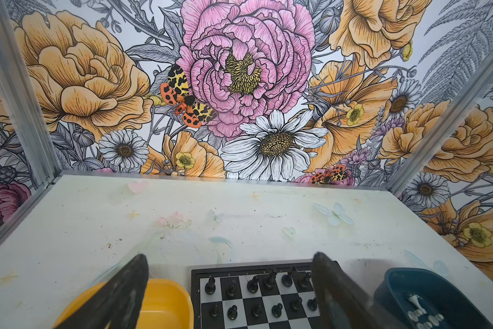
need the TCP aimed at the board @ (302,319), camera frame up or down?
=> Down.
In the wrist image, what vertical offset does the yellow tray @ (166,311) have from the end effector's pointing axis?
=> 9.6 inches down.
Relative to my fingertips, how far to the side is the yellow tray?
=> 3.9 inches to the left.
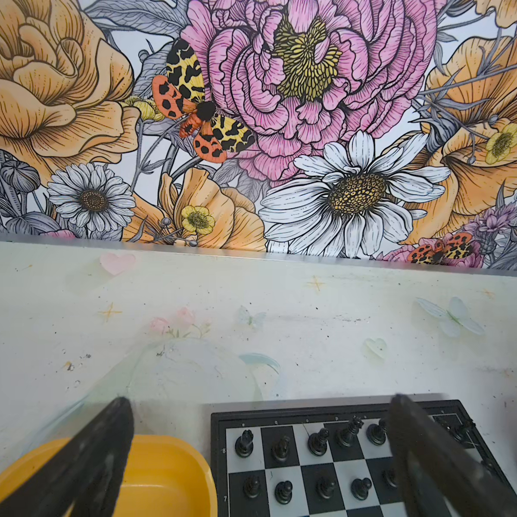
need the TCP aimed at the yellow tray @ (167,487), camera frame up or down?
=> Down.
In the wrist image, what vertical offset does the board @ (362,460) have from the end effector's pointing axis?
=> 9.1 inches down.
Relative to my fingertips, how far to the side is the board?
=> 4.2 inches to the right.
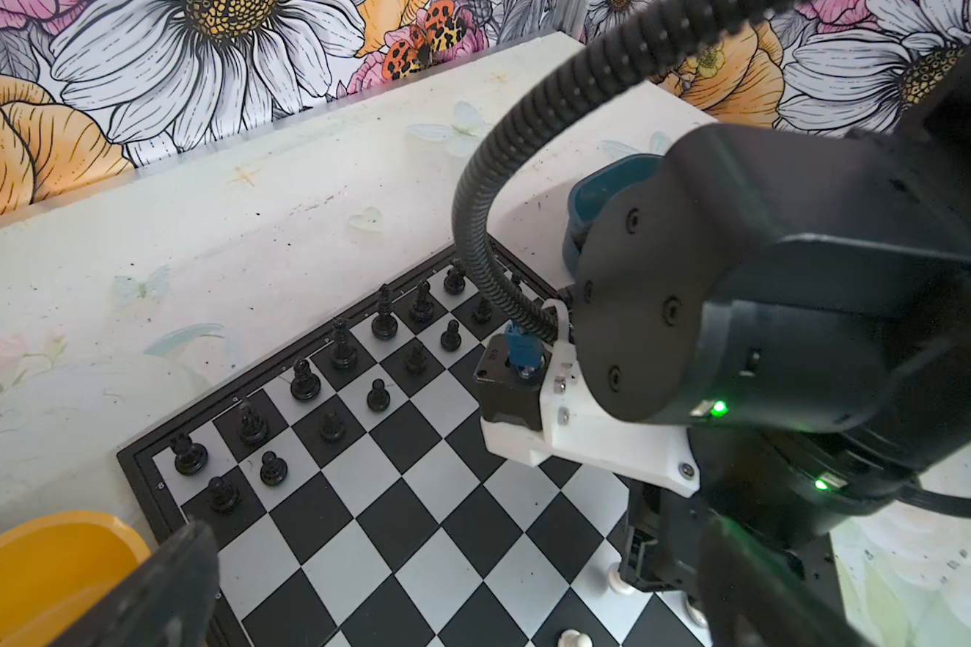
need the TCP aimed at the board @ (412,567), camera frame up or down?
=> Down.
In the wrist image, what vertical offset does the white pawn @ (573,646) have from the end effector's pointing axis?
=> 7.7 inches down.
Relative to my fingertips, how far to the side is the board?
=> 1.0 inches to the left.
